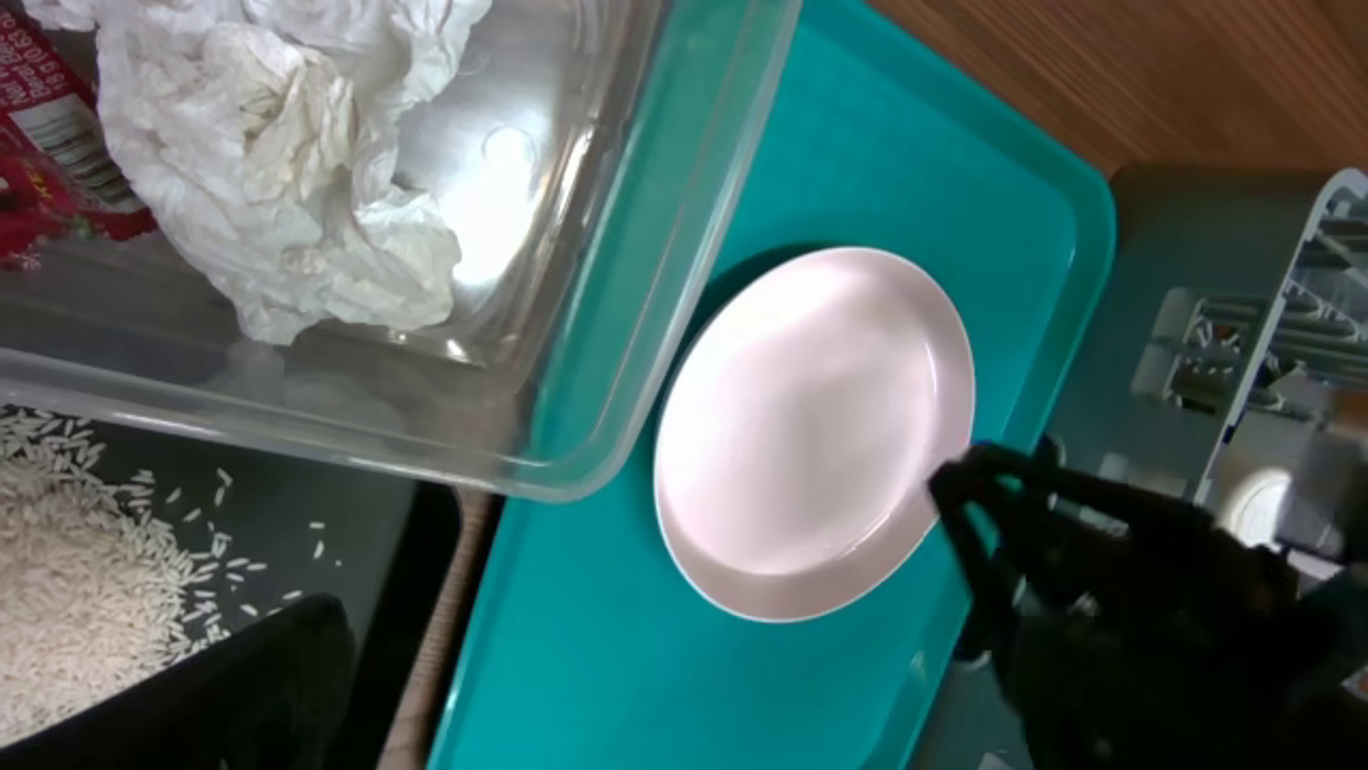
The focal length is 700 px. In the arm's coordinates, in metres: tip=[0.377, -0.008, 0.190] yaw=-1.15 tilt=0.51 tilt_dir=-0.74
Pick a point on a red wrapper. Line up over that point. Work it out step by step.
Red wrapper: pixel (52, 129)
Spot straight below the gripper: (450, 354)
Error right in the image ≈ -0.100 m
Error up in the image ≈ 0.074 m
Image right, in the arm's axes = (cos(yaw), sin(yaw)) = (cos(-1.15), sin(-1.15)) = (0.408, -0.913)
Image up, in the arm's axes = (-sin(yaw), cos(yaw)) = (0.913, 0.408)
Move = error right · image right + error up · image up = -0.100 · (0.408, -0.913) + 0.074 · (0.913, 0.408) = (0.027, 0.121) m
Target = tip + move = (0.377, -0.008) + (0.027, 0.121) = (0.404, 0.113) m
Length of the move = √(0.027² + 0.121²) = 0.124 m
Lined up before moving (within 0.02 m)? 0.124 ≥ 0.02, so no
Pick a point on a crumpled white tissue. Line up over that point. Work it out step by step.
Crumpled white tissue: pixel (300, 148)
Spot straight below the gripper: (450, 354)
Error right in the image ≈ -0.041 m
Error up in the image ≈ 0.070 m
Image right, in the arm's axes = (cos(yaw), sin(yaw)) = (cos(-1.15), sin(-1.15)) = (0.408, -0.913)
Image up, in the arm's axes = (-sin(yaw), cos(yaw)) = (0.913, 0.408)
Move = error right · image right + error up · image up = -0.041 · (0.408, -0.913) + 0.070 · (0.913, 0.408) = (0.047, 0.066) m
Target = tip + move = (0.377, -0.008) + (0.047, 0.066) = (0.424, 0.058) m
Length of the move = √(0.047² + 0.066²) = 0.081 m
Lined up before moving (within 0.02 m)? 0.081 ≥ 0.02, so no
